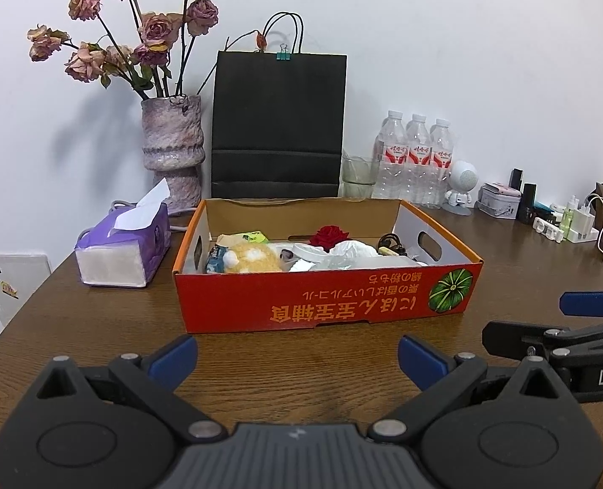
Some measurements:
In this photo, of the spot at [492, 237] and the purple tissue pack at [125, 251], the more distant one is the spot at [492, 237].
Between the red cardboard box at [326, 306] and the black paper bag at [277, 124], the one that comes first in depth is the red cardboard box.
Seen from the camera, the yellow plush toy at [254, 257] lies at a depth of 33 cm.
